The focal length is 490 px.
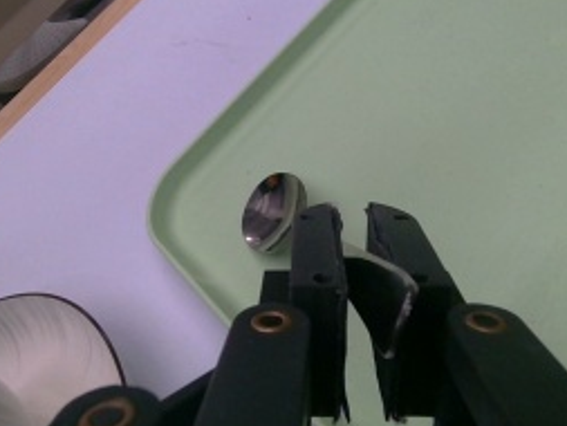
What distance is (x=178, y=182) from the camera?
25.4 cm

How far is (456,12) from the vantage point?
0.236 m

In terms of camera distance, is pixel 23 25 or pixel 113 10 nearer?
pixel 113 10

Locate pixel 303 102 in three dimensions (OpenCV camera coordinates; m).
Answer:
(0.011, -0.057, 0.251)

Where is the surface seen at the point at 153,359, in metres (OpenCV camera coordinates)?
(-0.056, 0.064, 0.212)

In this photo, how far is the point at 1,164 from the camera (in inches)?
14.27

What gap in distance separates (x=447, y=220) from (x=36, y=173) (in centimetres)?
27.5

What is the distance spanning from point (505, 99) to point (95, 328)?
19.0 cm

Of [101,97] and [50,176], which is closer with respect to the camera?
[50,176]

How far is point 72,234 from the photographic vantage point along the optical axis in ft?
0.930

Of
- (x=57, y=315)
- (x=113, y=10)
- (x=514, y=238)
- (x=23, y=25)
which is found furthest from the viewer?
(x=23, y=25)

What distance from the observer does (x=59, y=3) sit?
4.276 ft

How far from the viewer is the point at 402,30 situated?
0.246 metres

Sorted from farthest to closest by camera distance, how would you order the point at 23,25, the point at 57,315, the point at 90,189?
the point at 23,25 → the point at 90,189 → the point at 57,315

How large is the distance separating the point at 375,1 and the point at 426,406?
0.791ft

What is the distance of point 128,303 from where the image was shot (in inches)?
9.30

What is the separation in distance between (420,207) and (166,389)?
12.7cm

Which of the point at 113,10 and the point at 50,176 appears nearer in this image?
the point at 50,176

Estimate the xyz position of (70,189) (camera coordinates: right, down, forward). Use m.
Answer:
(-0.132, -0.015, 0.307)

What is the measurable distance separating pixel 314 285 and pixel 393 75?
7.07 inches

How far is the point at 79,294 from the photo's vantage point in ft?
0.836

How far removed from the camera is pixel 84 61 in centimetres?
39.0

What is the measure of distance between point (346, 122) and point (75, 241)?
166 millimetres
